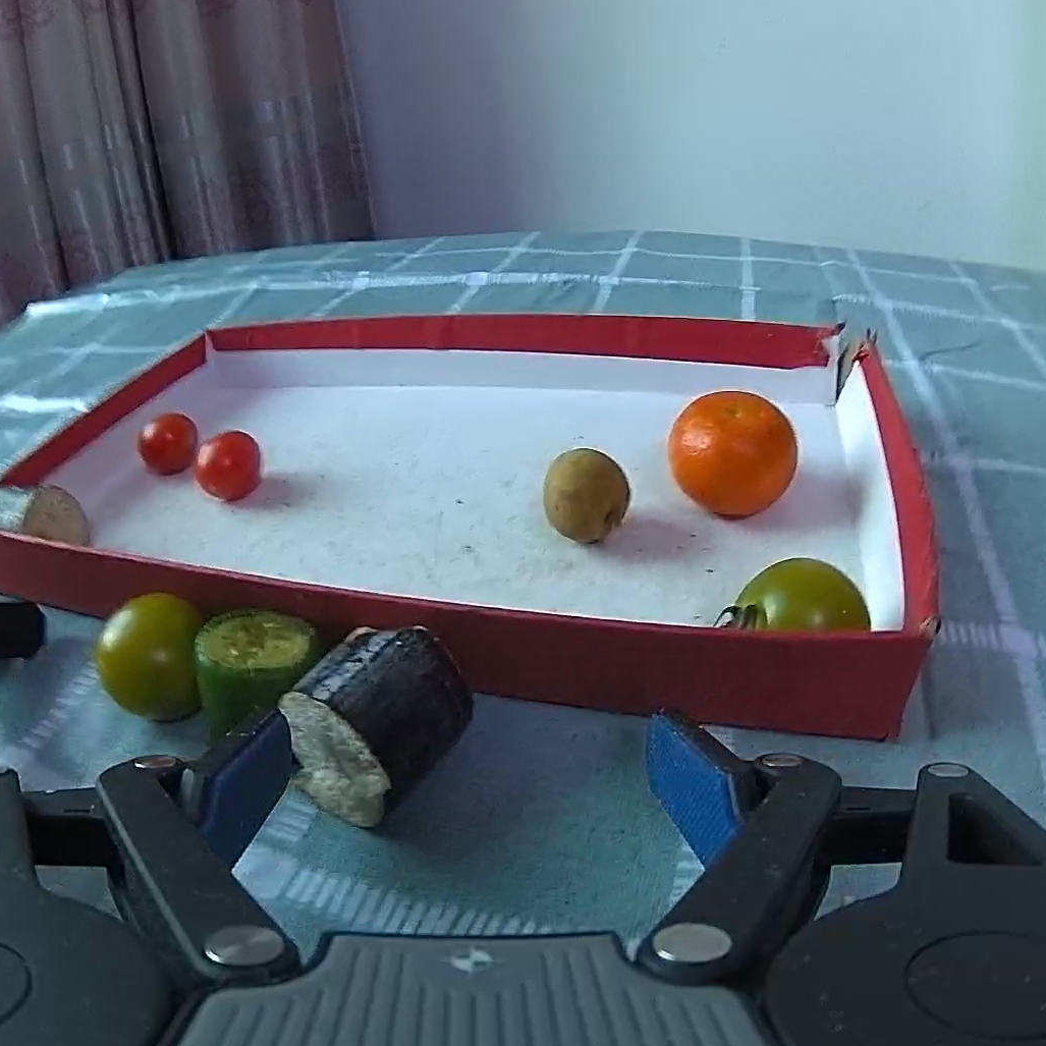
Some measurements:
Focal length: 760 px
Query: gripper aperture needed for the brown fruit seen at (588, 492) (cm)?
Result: Edge to edge, the brown fruit seen at (588, 492) spans 2.7 cm.
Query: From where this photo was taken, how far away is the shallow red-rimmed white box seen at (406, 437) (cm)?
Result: The shallow red-rimmed white box seen at (406, 437) has a depth from the camera of 31.7 cm.
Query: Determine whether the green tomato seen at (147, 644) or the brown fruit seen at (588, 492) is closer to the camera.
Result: From the camera's viewpoint, the closer of the green tomato seen at (147, 644) and the brown fruit seen at (588, 492) is the green tomato.
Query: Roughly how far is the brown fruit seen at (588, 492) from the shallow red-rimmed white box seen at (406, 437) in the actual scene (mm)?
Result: Taking depth into account, the brown fruit seen at (588, 492) and the shallow red-rimmed white box seen at (406, 437) are 110 mm apart.
